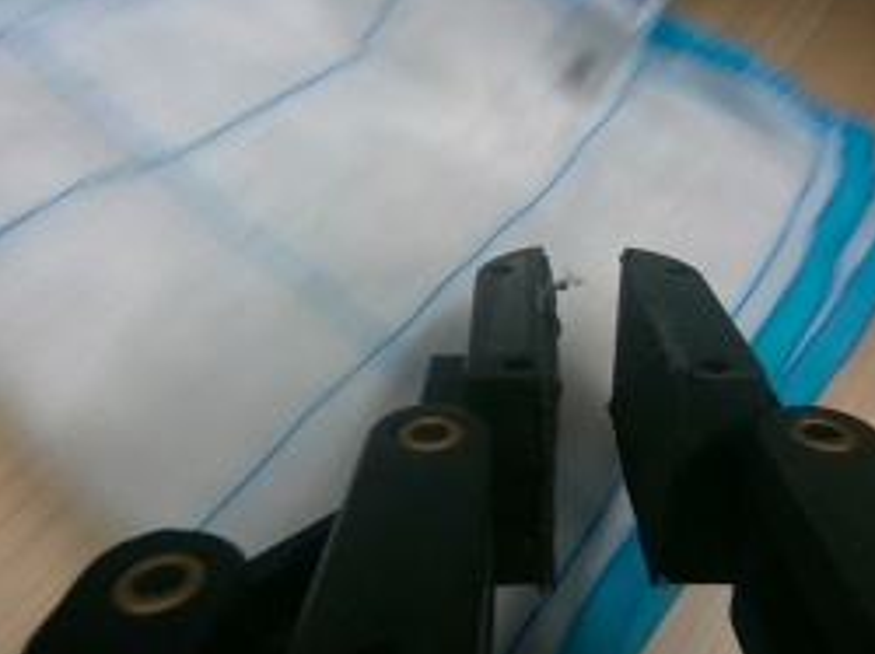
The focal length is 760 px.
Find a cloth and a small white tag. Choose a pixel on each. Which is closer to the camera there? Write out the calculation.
Cloth: at (183, 106), depth ≈ 15.2 cm
Small white tag: at (617, 8), depth ≈ 18.0 cm
Comparison: 15.2 < 18.0
Closer to the camera: cloth
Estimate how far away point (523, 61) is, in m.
0.171
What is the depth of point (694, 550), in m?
0.079
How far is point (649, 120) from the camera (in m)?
0.172
